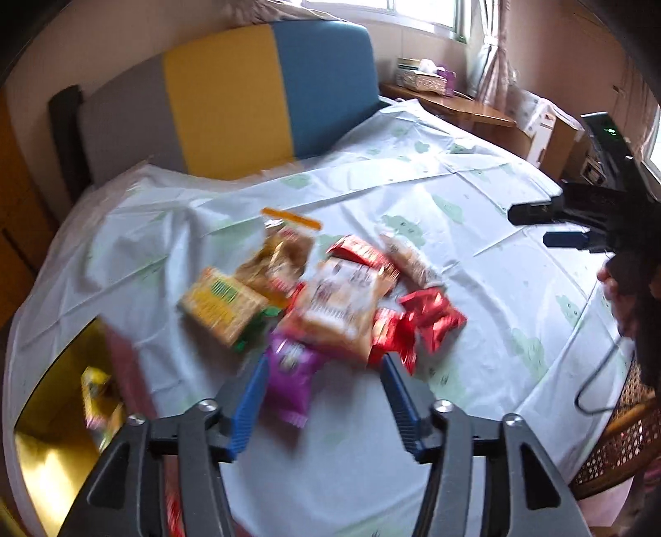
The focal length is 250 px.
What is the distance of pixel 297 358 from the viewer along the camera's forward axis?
176 millimetres

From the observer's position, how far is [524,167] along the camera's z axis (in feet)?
1.485

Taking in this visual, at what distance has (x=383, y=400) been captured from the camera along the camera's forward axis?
0.601 ft

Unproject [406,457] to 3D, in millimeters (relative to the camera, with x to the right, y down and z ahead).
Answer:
(61, 126, 153)

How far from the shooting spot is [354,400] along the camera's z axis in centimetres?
18.4

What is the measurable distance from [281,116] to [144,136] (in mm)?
476

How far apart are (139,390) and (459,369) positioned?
0.911 feet

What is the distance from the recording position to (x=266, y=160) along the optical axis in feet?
2.608

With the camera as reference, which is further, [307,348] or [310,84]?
[310,84]

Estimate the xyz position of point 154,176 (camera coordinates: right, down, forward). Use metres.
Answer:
(-0.456, -0.302, 0.521)

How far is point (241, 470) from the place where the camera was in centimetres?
15.1

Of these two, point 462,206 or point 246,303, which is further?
point 462,206

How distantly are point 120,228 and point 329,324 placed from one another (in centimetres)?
40.9

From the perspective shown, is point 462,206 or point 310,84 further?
point 310,84

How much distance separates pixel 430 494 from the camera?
4.2 centimetres

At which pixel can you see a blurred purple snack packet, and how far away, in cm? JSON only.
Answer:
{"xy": [289, 378], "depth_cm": 16.7}

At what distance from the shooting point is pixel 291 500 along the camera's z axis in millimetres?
136

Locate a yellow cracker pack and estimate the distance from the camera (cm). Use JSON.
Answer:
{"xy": [221, 307], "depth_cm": 21.3}

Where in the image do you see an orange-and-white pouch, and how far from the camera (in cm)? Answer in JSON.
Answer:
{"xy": [338, 305], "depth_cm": 19.4}

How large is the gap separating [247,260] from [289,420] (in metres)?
0.178
